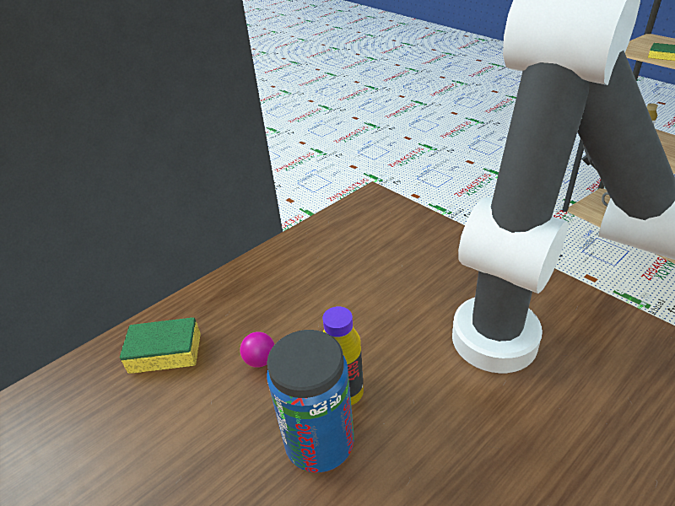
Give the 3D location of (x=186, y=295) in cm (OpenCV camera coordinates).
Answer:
(-22.1, 6.2, 73.5)

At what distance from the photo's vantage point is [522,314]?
563mm

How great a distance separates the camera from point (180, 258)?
3.834 feet

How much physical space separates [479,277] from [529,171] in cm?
14.0

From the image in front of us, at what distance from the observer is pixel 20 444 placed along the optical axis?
1.846ft

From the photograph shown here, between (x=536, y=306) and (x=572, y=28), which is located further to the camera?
(x=536, y=306)

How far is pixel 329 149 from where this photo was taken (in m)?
2.451

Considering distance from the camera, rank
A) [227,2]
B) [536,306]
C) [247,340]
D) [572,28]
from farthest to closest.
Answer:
[227,2] > [536,306] > [247,340] > [572,28]

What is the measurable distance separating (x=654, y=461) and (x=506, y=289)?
8.56 inches

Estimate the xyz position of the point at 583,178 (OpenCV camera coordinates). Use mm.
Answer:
(1023, -311, 2094)

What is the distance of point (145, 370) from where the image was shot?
0.627 m

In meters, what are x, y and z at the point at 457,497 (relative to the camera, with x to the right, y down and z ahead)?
(0.116, 0.236, 0.484)

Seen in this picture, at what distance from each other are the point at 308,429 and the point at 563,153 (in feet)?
1.119

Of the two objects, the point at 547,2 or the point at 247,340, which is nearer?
the point at 547,2

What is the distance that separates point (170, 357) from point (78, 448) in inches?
5.28

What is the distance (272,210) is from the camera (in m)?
1.301

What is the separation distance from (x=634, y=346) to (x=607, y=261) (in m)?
1.215

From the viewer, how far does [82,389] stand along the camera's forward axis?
2.023ft

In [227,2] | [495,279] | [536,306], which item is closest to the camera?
[495,279]

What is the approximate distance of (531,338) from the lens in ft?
1.913

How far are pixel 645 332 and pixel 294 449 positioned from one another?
45.2 centimetres

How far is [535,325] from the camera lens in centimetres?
59.7
